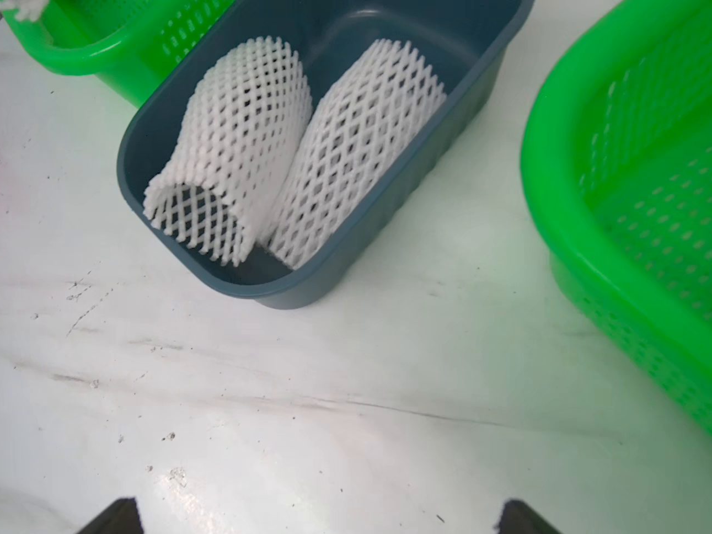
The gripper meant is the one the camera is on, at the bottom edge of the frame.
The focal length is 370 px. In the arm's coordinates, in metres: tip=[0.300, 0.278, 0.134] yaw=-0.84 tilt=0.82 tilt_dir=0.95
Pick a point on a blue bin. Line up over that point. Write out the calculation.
Blue bin: at (460, 33)
Spot straight below the gripper: (369, 489)
Error right in the picture ≈ 0.076 m
Error up in the picture ≈ 0.276 m
Picture right, in the arm's axes = (cos(yaw), sin(yaw)) = (cos(-0.84), sin(-0.84)) = (0.667, -0.745)
Picture up, in the arm's axes = (-sin(yaw), cos(yaw)) = (0.745, 0.667)
Move = error right × picture right + error up × picture up = 0.076 × (0.667, -0.745) + 0.276 × (0.745, 0.667) = (0.256, 0.127) m
Target = tip + move = (0.300, 0.278) + (0.256, 0.127) = (0.556, 0.405) m
Distance to move = √(0.256² + 0.127²) = 0.286 m
Lined up before the move (within 0.02 m)? 0.286 ≥ 0.02, so no
